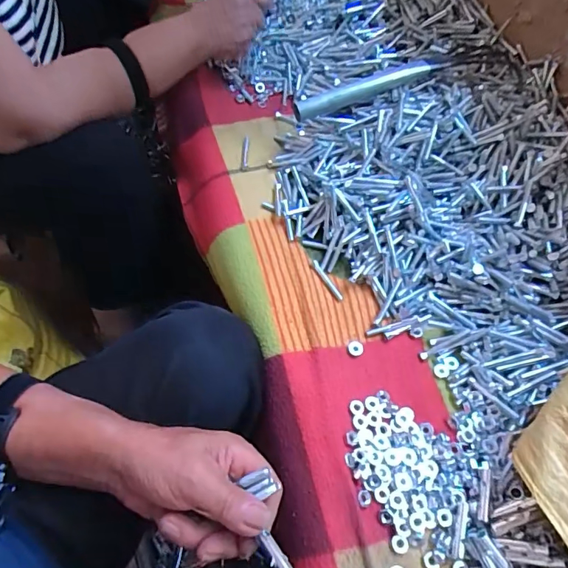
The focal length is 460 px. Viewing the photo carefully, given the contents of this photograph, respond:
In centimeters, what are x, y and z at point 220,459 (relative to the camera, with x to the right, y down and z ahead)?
(-4.8, 13.2, 34.1)

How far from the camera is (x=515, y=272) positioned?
19.36 inches

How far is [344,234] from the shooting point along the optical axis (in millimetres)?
537

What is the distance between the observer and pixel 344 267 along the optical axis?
1.786 feet

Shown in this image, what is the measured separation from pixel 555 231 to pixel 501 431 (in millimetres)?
213

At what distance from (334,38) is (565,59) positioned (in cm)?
31.7

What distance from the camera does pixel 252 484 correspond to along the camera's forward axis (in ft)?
1.11

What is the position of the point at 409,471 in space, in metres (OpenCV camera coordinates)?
(0.114, 0.170, 0.415)

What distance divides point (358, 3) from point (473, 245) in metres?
0.45

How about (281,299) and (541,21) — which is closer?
(281,299)

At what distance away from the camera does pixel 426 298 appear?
51.3cm

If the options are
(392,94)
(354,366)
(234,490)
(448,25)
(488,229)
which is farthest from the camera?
(448,25)

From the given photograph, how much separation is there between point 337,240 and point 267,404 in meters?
0.21

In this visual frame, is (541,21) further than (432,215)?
Yes

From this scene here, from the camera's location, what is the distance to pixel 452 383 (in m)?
0.47

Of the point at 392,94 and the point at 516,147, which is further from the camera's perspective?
the point at 392,94

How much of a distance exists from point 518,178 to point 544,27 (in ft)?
0.80

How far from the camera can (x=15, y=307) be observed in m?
0.71

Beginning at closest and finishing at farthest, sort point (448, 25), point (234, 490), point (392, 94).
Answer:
point (234, 490) < point (392, 94) < point (448, 25)

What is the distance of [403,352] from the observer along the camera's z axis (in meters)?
0.49

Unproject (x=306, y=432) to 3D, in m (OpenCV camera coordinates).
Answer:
(0.021, 0.138, 0.423)

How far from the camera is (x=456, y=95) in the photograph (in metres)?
0.57

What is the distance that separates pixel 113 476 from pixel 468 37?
29.00 inches
